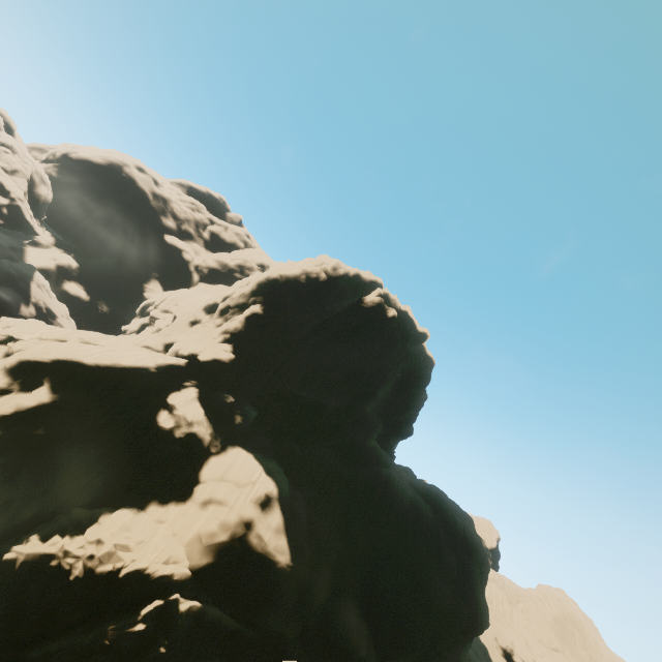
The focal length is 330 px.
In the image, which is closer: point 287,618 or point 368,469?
point 287,618

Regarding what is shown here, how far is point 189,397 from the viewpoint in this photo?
28438mm

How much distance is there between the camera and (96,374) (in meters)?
24.8

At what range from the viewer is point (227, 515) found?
23.9 meters

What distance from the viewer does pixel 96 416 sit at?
24469mm

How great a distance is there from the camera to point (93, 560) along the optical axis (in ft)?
62.8

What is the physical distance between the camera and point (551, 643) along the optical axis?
222 feet

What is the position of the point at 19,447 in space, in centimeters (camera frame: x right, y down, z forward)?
(-1990, 743, 2112)

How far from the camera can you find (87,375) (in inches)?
960

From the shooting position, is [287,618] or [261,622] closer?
[261,622]

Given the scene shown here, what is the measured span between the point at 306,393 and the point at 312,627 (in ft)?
70.0

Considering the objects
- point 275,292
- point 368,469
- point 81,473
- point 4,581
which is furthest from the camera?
point 368,469

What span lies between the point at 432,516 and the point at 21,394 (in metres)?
41.8

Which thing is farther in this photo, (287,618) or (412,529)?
(412,529)

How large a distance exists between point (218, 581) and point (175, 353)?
62.7ft

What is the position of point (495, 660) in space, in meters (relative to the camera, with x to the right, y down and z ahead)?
(32.52, 64.94, 65.25)

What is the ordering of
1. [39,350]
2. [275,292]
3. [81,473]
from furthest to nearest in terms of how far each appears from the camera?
[275,292]
[39,350]
[81,473]

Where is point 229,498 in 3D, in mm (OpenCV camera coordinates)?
(-7609, 12475, 24719)

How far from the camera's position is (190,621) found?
799 inches

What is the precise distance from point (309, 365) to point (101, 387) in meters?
19.9

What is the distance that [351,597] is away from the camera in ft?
101

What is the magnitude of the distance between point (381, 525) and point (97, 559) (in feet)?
88.3

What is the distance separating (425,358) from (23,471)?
4469 cm
